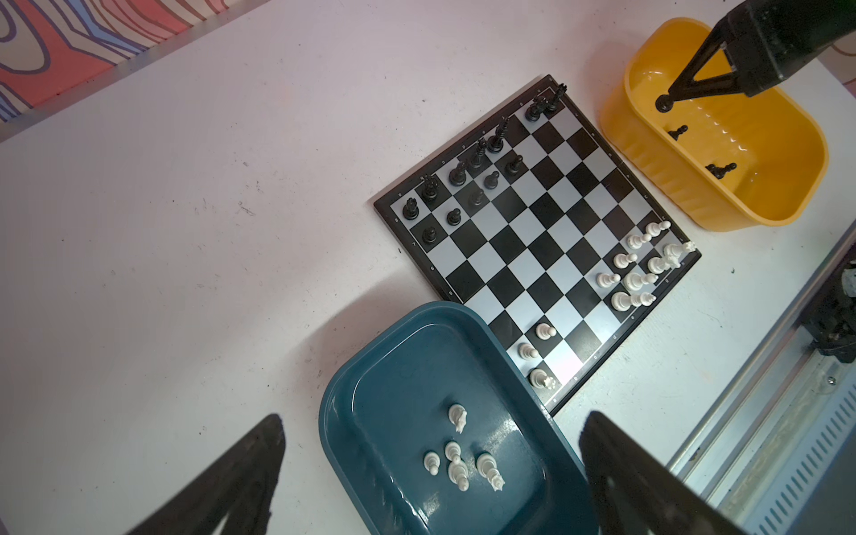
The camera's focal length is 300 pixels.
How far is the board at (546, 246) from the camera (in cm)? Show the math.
True size ≈ 28.4 cm
Edges: (457, 140), (624, 338)
Size in the image = √((624 − 457)² + (338 − 140)²) = 259 px
Depth = focal length × true size ÷ size in the image = 300 × 28.4 ÷ 259 = 32.9 cm
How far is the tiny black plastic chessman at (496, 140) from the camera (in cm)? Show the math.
True size ≈ 3.7 cm
Edges: (493, 152), (502, 120)
Size in the image = √((502 − 493)² + (152 − 120)²) = 33 px
Depth = focal length × true size ÷ size in the image = 300 × 3.7 ÷ 33 = 33.6 cm
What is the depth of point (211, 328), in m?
0.306
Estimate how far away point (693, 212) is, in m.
0.376
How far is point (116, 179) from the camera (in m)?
0.326
